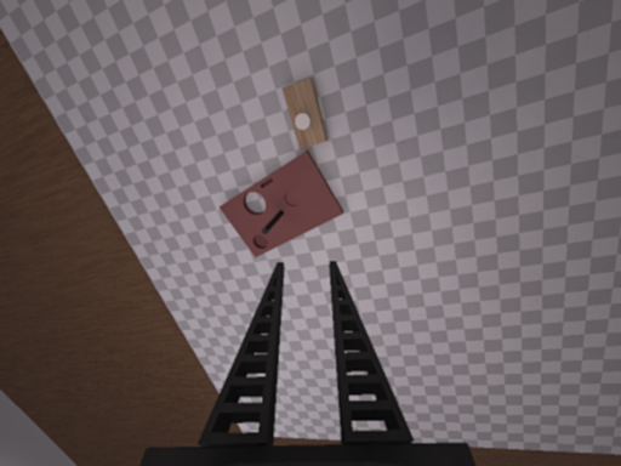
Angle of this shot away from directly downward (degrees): 27 deg
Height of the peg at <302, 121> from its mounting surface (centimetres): 0.9cm
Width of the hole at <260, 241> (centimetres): 2.5cm
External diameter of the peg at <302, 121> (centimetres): 1.8cm
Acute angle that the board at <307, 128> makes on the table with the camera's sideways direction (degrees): 73 deg
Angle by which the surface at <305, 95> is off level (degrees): 0 deg
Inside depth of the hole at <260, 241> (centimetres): 0.8cm
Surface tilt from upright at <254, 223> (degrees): 90 deg
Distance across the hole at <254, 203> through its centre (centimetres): 3.6cm
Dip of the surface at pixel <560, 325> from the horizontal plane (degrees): 0 deg
